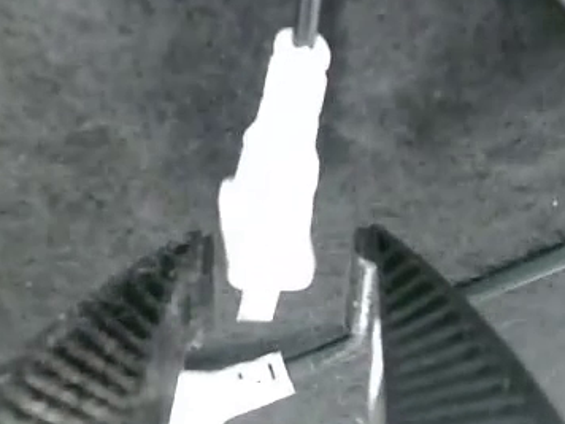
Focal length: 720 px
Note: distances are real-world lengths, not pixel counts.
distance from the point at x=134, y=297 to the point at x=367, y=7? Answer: 5.5 cm
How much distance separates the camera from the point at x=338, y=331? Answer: 16.9 cm
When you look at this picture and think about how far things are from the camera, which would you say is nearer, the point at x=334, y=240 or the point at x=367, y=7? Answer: the point at x=367, y=7
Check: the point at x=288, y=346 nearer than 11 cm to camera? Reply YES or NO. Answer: NO
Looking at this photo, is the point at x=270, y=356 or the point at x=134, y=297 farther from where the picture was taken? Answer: the point at x=270, y=356
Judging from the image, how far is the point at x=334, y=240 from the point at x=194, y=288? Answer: 3.5 cm
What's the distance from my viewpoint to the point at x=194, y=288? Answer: 11.9 cm
